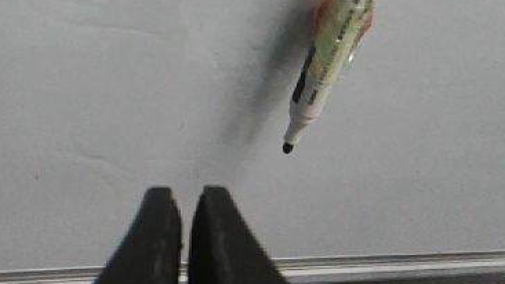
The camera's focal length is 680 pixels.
The approach depth from the fingertips to the whole marker is about 160 millimeters.
The left/right gap between the gripper fingers and the whole marker measures 61 millimeters to the right.
